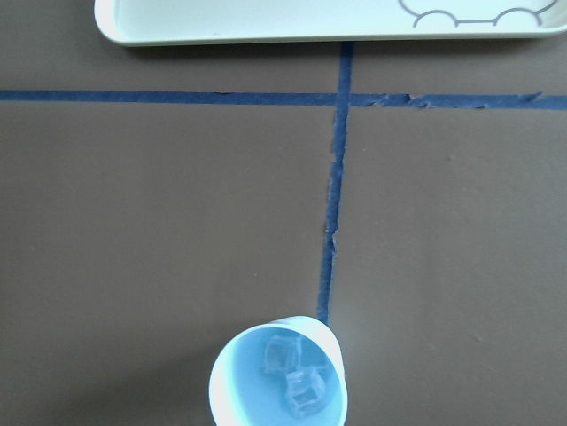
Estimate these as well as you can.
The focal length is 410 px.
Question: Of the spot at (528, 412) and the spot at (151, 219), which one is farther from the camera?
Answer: the spot at (151, 219)

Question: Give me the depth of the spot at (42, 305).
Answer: 354 mm

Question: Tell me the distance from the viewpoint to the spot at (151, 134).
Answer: 342 mm

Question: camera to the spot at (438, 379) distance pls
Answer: 283 mm

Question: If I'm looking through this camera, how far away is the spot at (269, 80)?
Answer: 323 mm

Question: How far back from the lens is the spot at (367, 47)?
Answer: 308 mm

